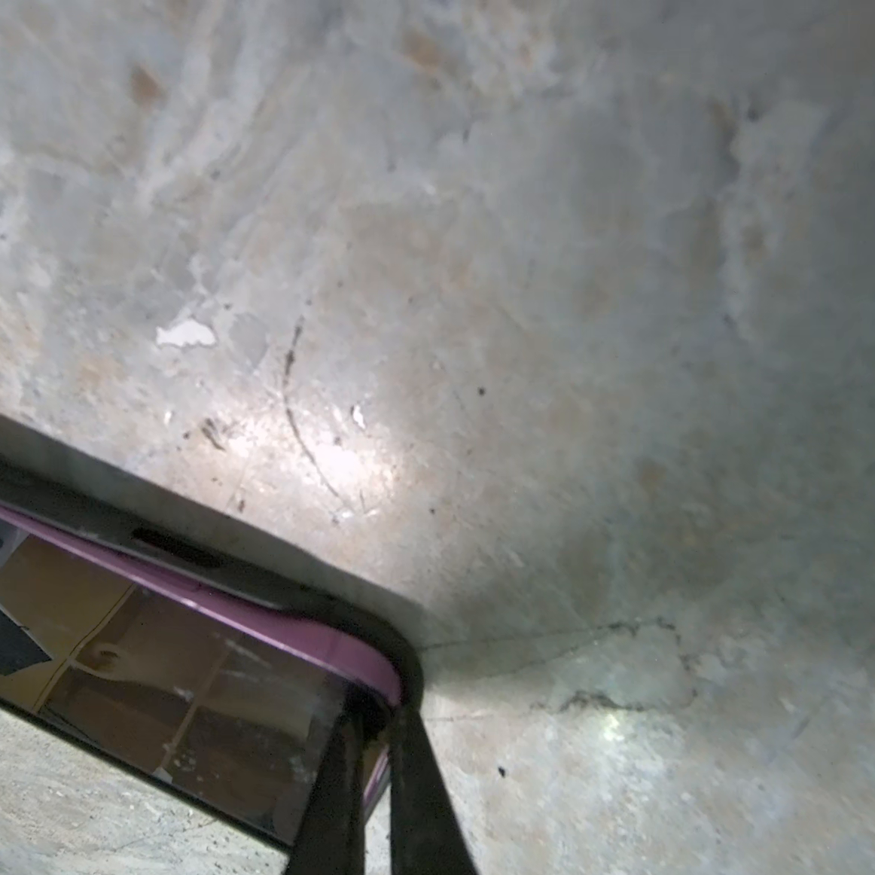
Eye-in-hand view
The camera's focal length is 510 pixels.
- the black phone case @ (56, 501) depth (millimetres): 104
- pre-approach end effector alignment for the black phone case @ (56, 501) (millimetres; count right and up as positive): (-64, 31)
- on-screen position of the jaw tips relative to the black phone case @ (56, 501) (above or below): below
